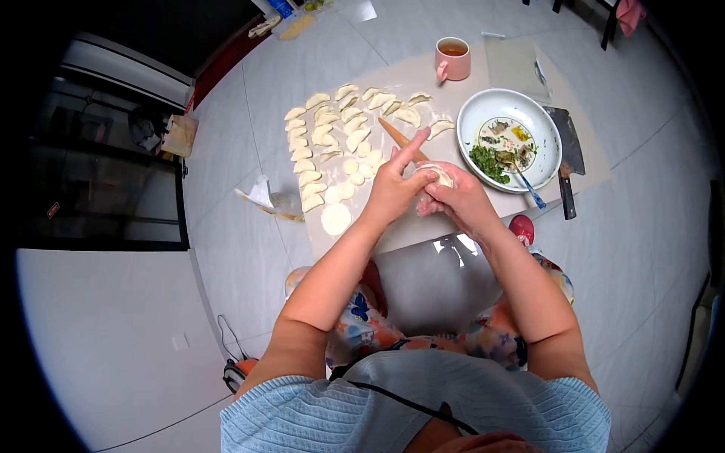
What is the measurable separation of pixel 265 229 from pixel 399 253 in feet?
2.084

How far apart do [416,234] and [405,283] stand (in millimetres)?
411

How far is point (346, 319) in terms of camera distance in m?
0.431

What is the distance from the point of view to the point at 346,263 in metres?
0.325

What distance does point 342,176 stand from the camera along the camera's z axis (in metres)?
0.550

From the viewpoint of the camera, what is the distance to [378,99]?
20.40 inches

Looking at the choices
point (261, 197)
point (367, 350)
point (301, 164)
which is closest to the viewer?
point (367, 350)

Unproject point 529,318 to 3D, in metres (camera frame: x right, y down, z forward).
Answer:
(0.237, 0.128, 0.275)

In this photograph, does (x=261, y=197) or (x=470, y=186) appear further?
(x=261, y=197)

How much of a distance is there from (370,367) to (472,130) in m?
0.500

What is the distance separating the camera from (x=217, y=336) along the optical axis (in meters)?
1.185

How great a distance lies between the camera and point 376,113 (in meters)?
0.529

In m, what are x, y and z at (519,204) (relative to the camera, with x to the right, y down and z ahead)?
(0.319, -0.062, 0.431)

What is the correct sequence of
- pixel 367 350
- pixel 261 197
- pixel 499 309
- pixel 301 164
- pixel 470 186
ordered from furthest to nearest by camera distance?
pixel 261 197 → pixel 301 164 → pixel 367 350 → pixel 499 309 → pixel 470 186

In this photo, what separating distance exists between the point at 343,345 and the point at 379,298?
38.5cm

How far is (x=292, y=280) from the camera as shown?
41.7 cm

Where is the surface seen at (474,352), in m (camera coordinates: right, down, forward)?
(0.222, 0.259, 0.425)

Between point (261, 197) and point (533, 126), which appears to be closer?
point (533, 126)

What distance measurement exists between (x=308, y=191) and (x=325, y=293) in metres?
0.317

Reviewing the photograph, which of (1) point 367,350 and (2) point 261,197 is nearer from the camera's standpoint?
(1) point 367,350

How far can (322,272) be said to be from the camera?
1.093 feet

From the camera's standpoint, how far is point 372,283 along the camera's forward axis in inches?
31.94

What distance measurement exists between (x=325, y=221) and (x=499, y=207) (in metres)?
0.393
